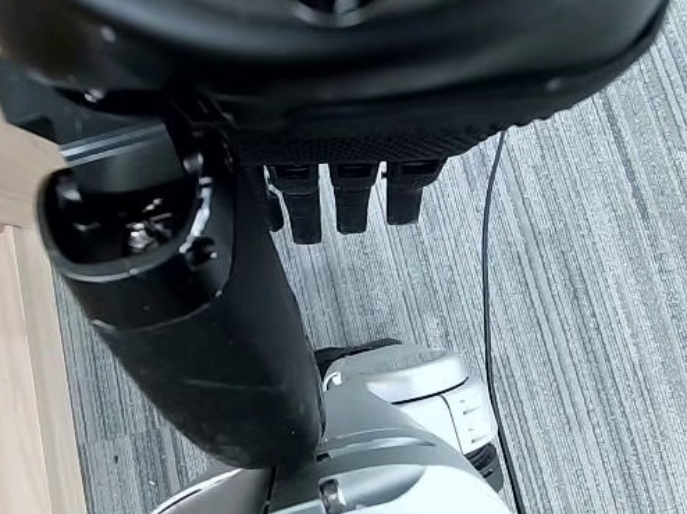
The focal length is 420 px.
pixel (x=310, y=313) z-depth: 604 mm
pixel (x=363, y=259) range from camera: 610 mm
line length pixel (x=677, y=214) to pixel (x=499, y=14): 702 mm
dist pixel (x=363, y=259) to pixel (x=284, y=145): 550 mm
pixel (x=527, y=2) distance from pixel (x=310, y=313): 574 mm
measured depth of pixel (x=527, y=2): 43 mm
